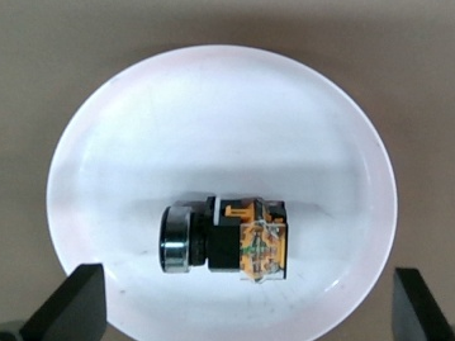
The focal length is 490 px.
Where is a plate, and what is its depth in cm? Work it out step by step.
Pixel: (197, 123)
Edges: (47, 203), (396, 203)
Apparent size = 396 - 47 = 349 px
True size ~ 18.3 cm
Distance = focal length * true size / apparent size = 490 * 18.3 / 349 = 25.7 cm
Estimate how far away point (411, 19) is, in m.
0.254
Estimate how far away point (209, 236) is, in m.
0.251
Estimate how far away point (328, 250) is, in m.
0.284
